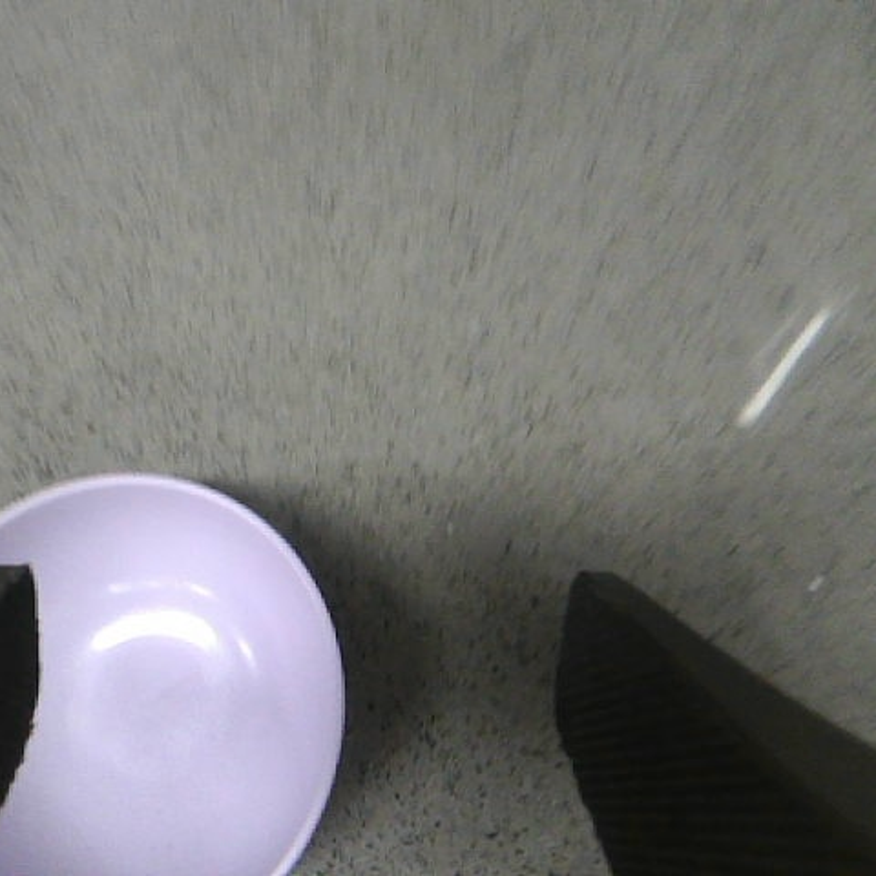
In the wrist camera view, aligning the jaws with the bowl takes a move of 3.7cm left and 13.3cm down.
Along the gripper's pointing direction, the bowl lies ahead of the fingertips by 12.9cm.
